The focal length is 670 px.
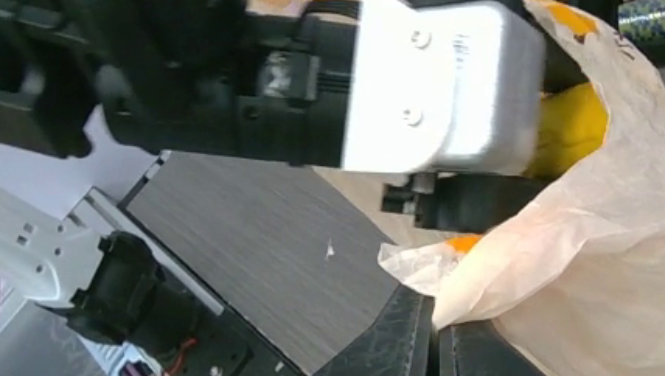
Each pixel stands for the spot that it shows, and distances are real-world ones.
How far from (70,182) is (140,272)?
1.147 ft

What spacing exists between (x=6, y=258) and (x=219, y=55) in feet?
1.256

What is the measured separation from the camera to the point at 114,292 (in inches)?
23.69

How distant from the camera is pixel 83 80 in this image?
0.867 feet

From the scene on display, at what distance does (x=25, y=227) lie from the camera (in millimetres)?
546

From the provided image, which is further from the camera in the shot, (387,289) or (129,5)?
(387,289)

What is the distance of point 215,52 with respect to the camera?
0.223 meters

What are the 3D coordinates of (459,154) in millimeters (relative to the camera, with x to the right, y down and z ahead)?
(32, -8, 167)

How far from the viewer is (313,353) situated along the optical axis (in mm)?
606

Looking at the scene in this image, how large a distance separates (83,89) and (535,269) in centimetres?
20.3

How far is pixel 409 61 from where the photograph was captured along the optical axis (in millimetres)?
172

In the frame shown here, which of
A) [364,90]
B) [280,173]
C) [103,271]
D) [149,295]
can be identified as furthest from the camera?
[280,173]

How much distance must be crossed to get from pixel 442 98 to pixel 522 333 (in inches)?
2.54

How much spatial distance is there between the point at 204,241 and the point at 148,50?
0.568m

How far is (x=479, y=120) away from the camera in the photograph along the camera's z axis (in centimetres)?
16.2

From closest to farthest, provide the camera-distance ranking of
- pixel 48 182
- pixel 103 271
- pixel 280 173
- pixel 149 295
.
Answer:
pixel 103 271 → pixel 149 295 → pixel 280 173 → pixel 48 182

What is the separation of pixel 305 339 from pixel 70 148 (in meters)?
0.382

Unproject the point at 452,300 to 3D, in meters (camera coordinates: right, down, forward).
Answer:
(0.021, 0.019, 0.114)

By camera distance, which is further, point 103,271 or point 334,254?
point 334,254

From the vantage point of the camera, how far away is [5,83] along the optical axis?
256mm

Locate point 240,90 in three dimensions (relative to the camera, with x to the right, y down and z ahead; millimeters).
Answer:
(-31, -34, 244)

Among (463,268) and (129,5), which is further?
(129,5)

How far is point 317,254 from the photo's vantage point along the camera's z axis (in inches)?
26.19
